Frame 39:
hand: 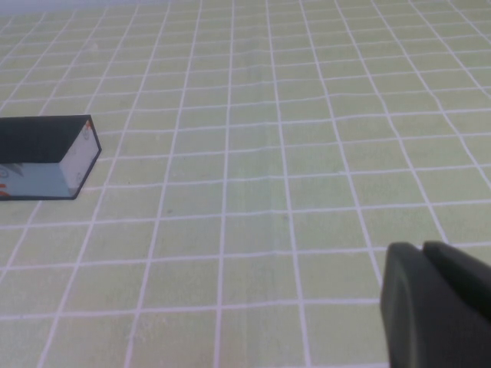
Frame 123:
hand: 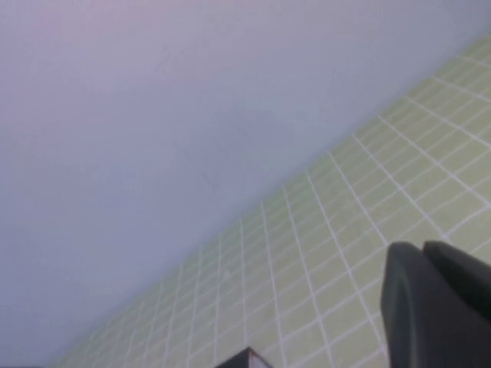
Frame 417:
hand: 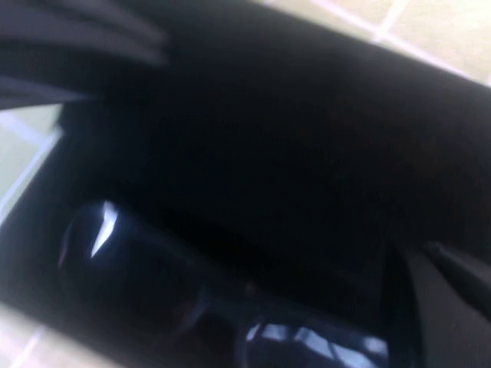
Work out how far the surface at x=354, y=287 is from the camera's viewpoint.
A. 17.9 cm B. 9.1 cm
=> A
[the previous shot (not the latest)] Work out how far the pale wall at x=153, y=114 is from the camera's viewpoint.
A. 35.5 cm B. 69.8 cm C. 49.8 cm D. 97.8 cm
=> B
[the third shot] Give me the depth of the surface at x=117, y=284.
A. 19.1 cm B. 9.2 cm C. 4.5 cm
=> A
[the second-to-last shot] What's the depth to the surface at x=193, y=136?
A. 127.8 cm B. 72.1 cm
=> B
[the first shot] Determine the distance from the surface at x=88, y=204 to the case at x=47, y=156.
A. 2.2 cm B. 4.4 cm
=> B
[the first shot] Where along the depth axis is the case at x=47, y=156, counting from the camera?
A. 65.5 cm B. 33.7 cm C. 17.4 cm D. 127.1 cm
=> B
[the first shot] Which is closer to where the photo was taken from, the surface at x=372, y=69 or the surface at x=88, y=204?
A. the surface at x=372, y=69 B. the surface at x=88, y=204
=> B
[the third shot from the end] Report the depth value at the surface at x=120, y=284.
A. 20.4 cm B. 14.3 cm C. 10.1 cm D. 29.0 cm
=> D
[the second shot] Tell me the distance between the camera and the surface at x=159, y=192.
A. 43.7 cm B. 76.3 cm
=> B
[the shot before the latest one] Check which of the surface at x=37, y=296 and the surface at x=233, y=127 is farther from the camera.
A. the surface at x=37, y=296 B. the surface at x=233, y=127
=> A
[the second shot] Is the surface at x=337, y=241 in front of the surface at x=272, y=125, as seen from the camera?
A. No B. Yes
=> B
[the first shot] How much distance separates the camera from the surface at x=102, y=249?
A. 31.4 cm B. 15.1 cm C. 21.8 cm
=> A
